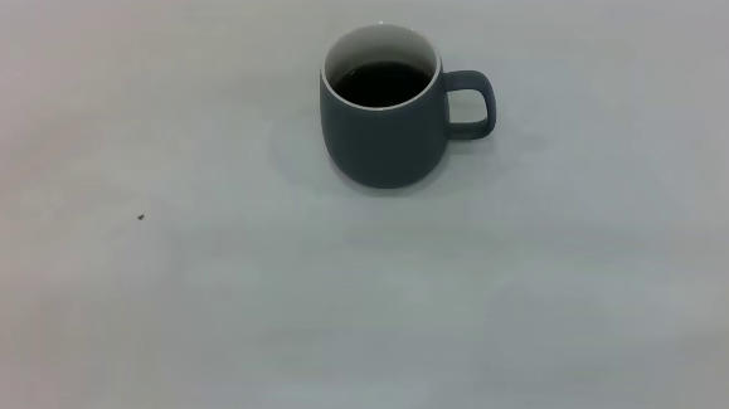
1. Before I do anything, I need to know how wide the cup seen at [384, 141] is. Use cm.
About 10.2 centimeters, judging by the image.
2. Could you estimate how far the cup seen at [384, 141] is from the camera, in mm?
It's roughly 527 millimeters from the lens.
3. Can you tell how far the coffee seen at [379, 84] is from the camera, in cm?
Roughly 57.1 centimeters.
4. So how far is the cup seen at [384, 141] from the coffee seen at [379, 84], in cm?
Looks like 6.7 centimeters.
